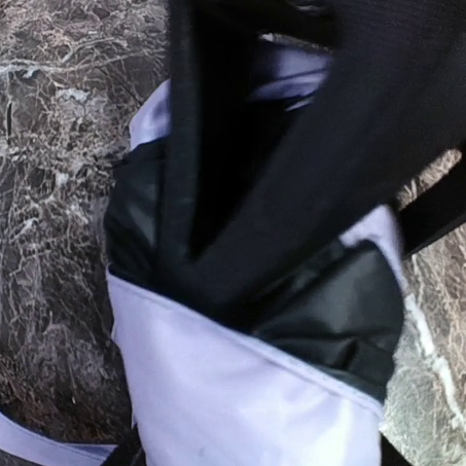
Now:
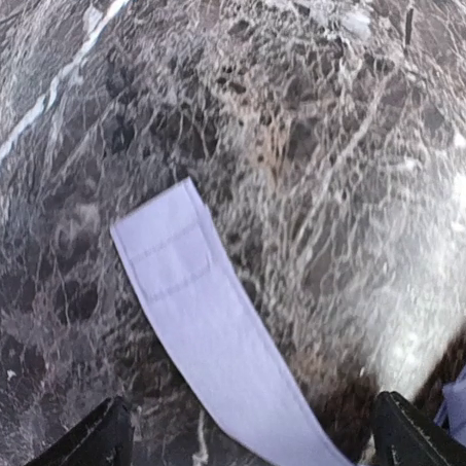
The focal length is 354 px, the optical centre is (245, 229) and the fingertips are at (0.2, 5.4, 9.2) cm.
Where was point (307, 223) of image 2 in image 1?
out of view
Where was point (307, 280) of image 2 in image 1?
[1, 347]
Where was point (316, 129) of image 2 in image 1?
out of view
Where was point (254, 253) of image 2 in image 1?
out of view
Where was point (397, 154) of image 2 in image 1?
[19, 223]
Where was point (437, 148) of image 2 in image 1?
[45, 197]
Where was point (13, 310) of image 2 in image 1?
out of view
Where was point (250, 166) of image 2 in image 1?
out of view
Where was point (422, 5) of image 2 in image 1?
[18, 94]
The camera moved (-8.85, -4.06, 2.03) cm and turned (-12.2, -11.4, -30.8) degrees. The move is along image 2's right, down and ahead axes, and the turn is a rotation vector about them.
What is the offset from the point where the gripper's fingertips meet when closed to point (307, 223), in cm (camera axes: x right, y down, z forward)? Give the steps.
In image 1: out of view, so can't triangulate
Depth by eye ~ 10.1 cm
Right of the camera = (x - centre x) * depth / focal length = (307 - 245) * 10.1 / 354 = 1.8 cm
Down from the camera = (y - centre y) * depth / focal length = (223 - 229) * 10.1 / 354 = -0.2 cm
From the fingertips = (right, down, depth) - fingertips = (1.8, -0.2, 10.1) - (0.2, 5.4, 9.2) = (1.6, -5.6, 0.9) cm
Is that point where the fingertips would close? no
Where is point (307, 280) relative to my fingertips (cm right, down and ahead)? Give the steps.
In image 1: (1, 347)
Lens distortion: too large to triangulate
Depth by eye ~ 10.1 cm
Right of the camera = (x - centre x) * depth / focal length = (307 - 245) * 10.1 / 354 = 1.8 cm
Down from the camera = (y - centre y) * depth / focal length = (280 - 229) * 10.1 / 354 = 1.5 cm
From the fingertips = (right, down, depth) - fingertips = (1.8, 1.5, 10.1) - (0.2, 5.4, 9.2) = (1.6, -3.9, 0.9) cm
Is that point where the fingertips would close? no
